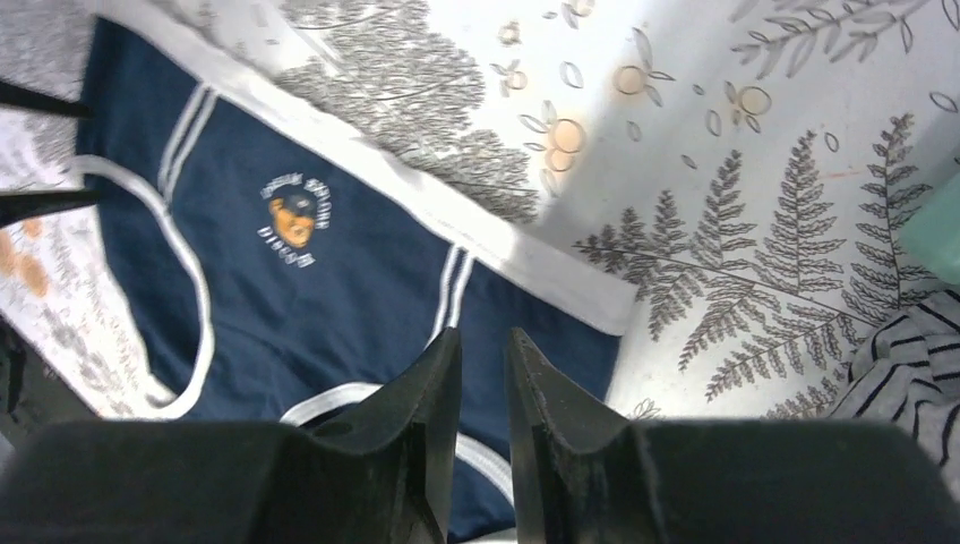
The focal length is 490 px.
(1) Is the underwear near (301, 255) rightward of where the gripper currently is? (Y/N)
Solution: N
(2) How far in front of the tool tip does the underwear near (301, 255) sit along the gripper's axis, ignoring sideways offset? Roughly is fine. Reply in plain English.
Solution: Only counting the approach direction, the underwear near (301, 255) is forward of the fingertip plane by 6 cm.
